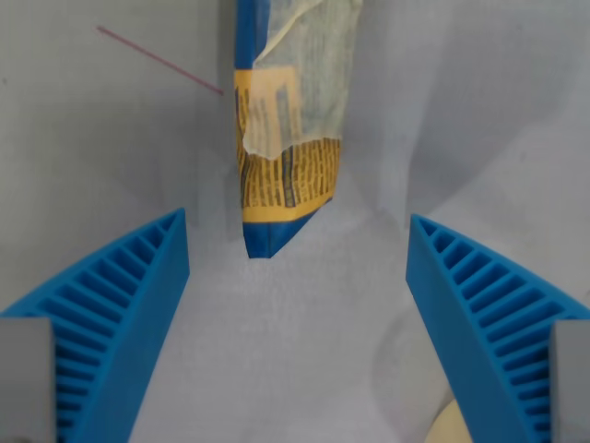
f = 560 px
[request] When you look at this photo, can you tell me which of the two, the point at 92,34 or the point at 299,375, is positioned farther away from the camera that took it?
[reply] the point at 299,375
[request] How far does the point at 87,128 lie from the point of view of this shot?
[reply] 7.8 inches
[request] Depth of the point at 259,159 from the viewer?
[reply] 5.7 inches
[request] What distance separates the point at 418,376 from the camera?
[reply] 9.8 inches
[request] Depth check: which is nearer the camera, the point at 169,395 or the point at 145,140?
[reply] the point at 145,140
[request] Judging from the image, how far is the point at 418,376 from the point at 259,159?
[reply] 5.8 inches
